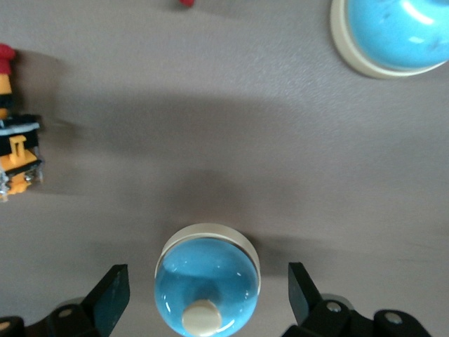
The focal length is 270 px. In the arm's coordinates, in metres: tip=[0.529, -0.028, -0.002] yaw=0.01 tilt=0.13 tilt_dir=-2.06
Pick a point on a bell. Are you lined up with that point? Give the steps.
Bell: pixel (206, 285)
Going straight down, the gripper lands at: (208, 268)
Gap right in the image ≈ 0.002 m
Gap up in the image ≈ 0.007 m (as if seen from straight overhead; perspective puts the point's pixel below the landing spot)
Image right, in the arm's axes = (cos(yaw), sin(yaw)) = (cos(0.01), sin(0.01)) = (1.000, 0.010)
Image up, in the arm's axes = (-sin(yaw), cos(yaw)) = (-0.010, 1.000)
Move = gap right × image right + gap up × image up = 0.002 × (1.000, 0.010) + 0.007 × (-0.010, 1.000) = (0.002, 0.007) m
New position = tip + move = (0.529, -0.028) + (0.002, 0.007) = (0.531, -0.021) m
Length of the move = √(0.002² + 0.007²) = 0.007 m
Lined up (within 0.02 m)? 0.007 < 0.02, so yes
